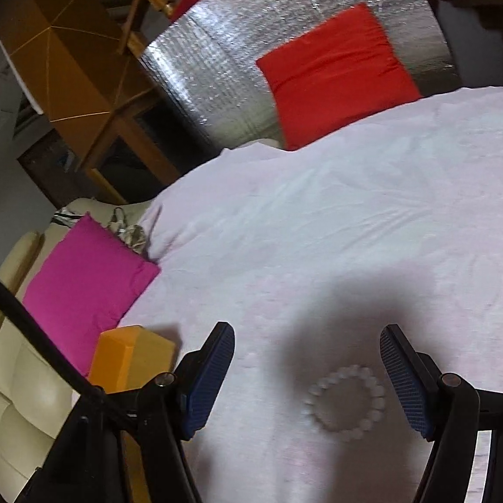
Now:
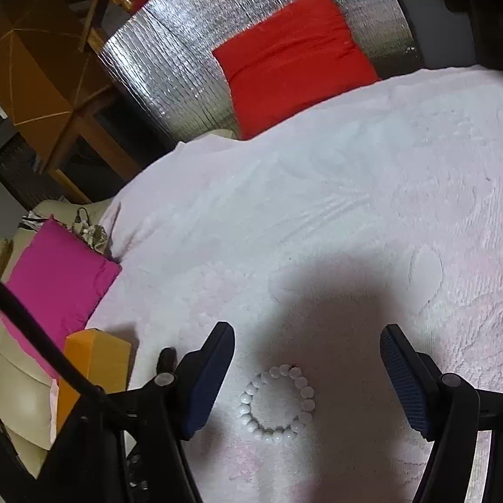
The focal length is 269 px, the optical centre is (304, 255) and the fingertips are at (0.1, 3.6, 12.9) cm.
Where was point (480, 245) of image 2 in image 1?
out of view
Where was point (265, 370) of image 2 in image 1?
[332, 370]
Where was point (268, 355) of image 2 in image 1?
[334, 356]
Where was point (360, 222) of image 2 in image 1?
[423, 231]
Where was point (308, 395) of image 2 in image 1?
[379, 394]
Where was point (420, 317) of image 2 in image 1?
[482, 319]
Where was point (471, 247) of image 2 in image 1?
out of view
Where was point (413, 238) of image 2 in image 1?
[473, 248]
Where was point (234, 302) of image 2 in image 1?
[297, 305]
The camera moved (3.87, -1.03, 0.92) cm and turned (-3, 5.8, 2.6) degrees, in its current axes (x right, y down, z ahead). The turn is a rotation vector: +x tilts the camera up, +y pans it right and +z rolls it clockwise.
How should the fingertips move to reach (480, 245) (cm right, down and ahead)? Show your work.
Match in image 1: out of view, so can't triangulate
Depth by eye ≈ 18.4 cm
Right of the camera ≈ 14.3 cm
Down from the camera ≈ -0.8 cm
From the fingertips = (right, down, depth) - fingertips = (14.3, -0.8, 18.4) - (0.1, 3.6, 12.9) = (14.2, -4.4, 5.5) cm
Between the fingers? no
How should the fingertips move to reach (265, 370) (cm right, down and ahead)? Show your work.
Match in image 1: (332, 370)
Lens distortion: too large to triangulate
Depth by eye ≈ 21.0 cm
Right of the camera ≈ -3.3 cm
Down from the camera ≈ 9.6 cm
From the fingertips = (right, down, depth) - fingertips = (-3.3, 9.6, 21.0) - (0.1, 3.6, 12.9) = (-3.4, 6.0, 8.1) cm
Between the fingers? no
